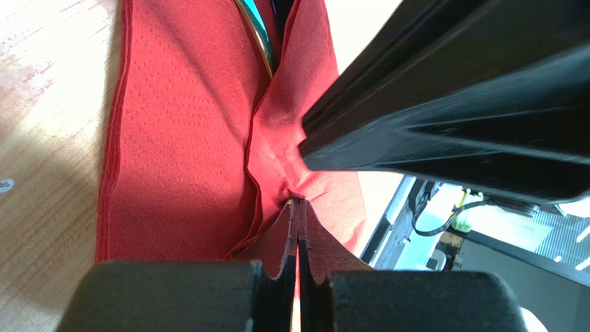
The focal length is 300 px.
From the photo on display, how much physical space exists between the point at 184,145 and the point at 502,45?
0.082 m

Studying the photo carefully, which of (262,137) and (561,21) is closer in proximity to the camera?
(561,21)

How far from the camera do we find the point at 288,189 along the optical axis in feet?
0.454

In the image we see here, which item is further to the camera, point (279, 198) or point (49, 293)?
point (279, 198)

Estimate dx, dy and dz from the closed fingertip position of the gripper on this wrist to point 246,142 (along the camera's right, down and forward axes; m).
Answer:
(-0.019, -0.029, -0.037)

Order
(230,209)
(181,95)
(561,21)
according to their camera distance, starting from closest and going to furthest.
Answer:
(561,21) → (181,95) → (230,209)

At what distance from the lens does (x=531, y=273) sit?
3558 millimetres

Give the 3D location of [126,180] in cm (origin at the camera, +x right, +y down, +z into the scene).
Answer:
(-4.7, 0.3, 8.1)

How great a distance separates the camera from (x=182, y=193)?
0.096 m

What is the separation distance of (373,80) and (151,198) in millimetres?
72

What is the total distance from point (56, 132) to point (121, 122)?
1.4cm

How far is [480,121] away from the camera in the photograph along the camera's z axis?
73 mm

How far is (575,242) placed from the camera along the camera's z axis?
11.705 ft

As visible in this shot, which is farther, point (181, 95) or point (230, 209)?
point (230, 209)

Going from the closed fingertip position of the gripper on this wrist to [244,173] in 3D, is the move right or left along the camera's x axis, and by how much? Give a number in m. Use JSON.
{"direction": "left", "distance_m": 0.020}

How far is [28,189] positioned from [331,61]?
0.112 meters

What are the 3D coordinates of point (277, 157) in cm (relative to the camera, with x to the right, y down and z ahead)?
(-0.9, -0.5, 12.7)

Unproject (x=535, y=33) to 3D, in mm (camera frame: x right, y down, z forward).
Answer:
(37, -21, 46)

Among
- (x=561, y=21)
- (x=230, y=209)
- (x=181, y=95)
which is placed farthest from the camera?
(x=230, y=209)

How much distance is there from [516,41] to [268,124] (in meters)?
0.084

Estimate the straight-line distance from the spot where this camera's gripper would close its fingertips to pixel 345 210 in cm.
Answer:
5.1

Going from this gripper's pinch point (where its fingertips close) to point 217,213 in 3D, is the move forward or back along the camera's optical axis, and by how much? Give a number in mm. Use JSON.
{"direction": "back", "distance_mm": 38}

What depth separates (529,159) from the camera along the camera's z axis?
86 mm

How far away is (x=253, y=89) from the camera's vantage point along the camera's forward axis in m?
0.107

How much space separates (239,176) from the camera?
0.114 meters

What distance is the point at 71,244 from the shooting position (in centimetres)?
7.5

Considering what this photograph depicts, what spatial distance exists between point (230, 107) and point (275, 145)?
0.029 m
